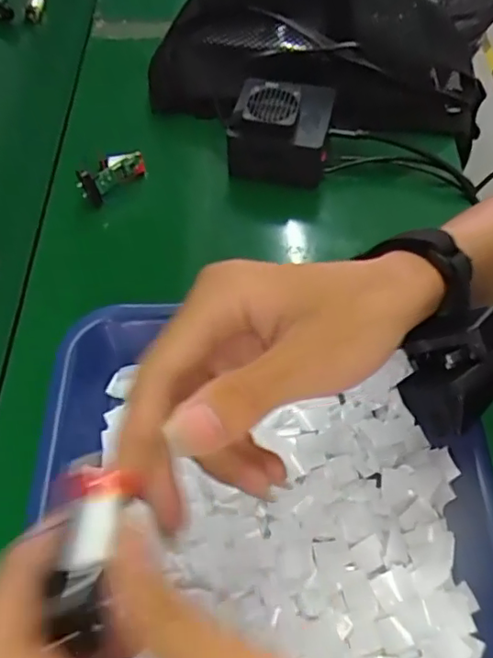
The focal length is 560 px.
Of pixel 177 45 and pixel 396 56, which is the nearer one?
pixel 177 45

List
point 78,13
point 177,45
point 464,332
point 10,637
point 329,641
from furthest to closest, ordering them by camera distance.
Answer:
point 78,13 > point 177,45 > point 329,641 > point 464,332 > point 10,637

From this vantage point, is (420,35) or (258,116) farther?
(420,35)

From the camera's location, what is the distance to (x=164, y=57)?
486mm

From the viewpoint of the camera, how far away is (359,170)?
0.465m

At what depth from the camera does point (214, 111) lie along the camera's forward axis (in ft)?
1.634

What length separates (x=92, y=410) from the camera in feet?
1.191

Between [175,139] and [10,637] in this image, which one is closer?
[10,637]

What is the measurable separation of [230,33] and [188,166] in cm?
11.8

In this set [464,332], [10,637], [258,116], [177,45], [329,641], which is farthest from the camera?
[177,45]

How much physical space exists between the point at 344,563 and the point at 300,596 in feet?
0.098

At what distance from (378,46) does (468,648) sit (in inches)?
22.28

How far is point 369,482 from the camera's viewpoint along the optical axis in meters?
0.338

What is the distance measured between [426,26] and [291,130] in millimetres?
321

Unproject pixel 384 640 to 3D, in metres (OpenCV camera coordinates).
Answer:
(0.069, 0.156, 0.289)

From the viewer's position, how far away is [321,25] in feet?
1.770

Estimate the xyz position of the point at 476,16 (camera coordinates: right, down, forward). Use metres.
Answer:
(0.391, -0.534, 0.963)

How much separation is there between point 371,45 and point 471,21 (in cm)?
50.4

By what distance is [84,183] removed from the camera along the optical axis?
442 millimetres

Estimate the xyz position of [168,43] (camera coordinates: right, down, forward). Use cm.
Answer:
(-6.8, -24.8, 48.4)

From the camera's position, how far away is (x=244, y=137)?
0.434m

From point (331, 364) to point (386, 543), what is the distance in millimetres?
159

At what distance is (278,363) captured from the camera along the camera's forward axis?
19.3 centimetres
